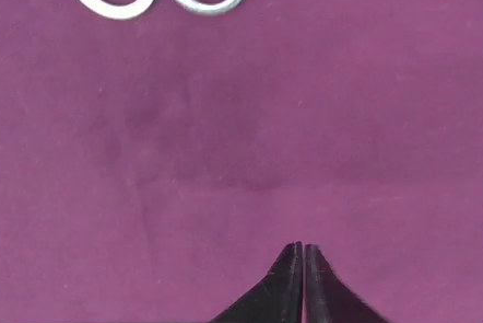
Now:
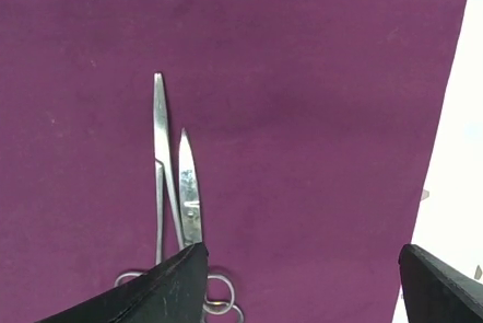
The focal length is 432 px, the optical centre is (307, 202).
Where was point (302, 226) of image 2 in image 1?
[440, 108]
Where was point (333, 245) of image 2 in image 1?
[480, 141]
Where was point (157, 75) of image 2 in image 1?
out of view
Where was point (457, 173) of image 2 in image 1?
out of view
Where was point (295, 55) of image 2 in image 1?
out of view
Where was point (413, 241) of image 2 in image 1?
out of view
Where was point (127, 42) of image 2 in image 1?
out of view
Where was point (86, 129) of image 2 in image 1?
out of view
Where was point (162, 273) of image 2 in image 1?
on the gripper
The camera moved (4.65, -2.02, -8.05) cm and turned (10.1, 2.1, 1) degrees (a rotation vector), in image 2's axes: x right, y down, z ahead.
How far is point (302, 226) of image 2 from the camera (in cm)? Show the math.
Same point in image 1: (440, 108)
Lens distortion: small
Corrected for the turn = (440, 108) rotated by (-10.1, -2.1, -1) degrees = (419, 184)
Disparity in x = 419 - 302 = 117 px
Pixels from centre = 419 - 307 = 112 px
Depth = (focal length * move right - pixels from centre * move ahead) / disparity = (432 * 4.65 - 112 * (-8.05)) / 117 = (2008.8 - (-901.6)) / 117 = 2910.4 / 117 = 24.9 cm
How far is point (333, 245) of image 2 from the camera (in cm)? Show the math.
Same point in image 1: (480, 141)
Lens distortion: small
Corrected for the turn = (480, 141) rotated by (-10.1, -2.1, -1) degrees = (460, 215)
Disparity in x = 460 - 333 = 127 px
Pixels from centre = 460 - 307 = 153 px
Depth = (focal length * move right - pixels from centre * move ahead) / disparity = (432 * 4.65 - 153 * (-8.05)) / 127 = (2008.8 - (-1231.65)) / 127 = 3240.45 / 127 = 25.5 cm
